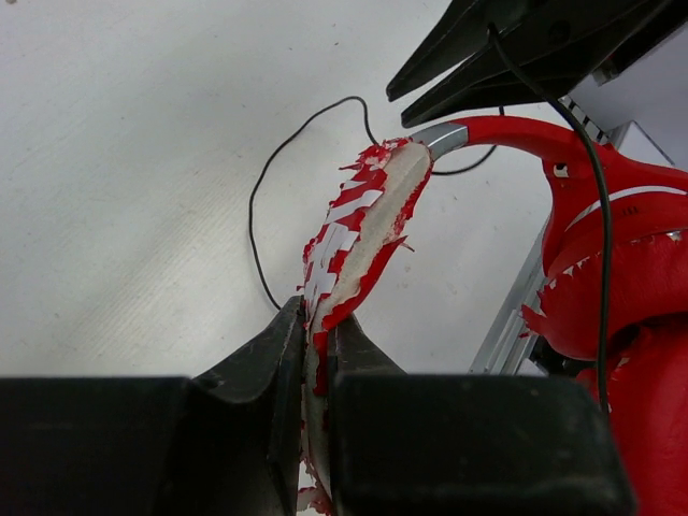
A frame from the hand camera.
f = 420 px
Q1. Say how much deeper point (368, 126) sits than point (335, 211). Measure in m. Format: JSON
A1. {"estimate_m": 0.287}

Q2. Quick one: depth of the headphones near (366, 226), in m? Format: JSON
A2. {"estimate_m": 0.113}

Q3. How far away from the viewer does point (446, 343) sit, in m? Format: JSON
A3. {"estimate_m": 0.396}

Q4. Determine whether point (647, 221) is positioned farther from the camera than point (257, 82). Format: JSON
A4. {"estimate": false}

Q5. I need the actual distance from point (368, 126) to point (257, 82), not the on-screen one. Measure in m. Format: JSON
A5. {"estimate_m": 0.112}

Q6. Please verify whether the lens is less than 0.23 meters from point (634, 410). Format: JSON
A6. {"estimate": true}

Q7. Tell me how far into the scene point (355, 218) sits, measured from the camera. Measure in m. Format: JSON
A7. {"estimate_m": 0.114}

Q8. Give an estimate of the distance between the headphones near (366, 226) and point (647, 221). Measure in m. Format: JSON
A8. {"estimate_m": 0.105}

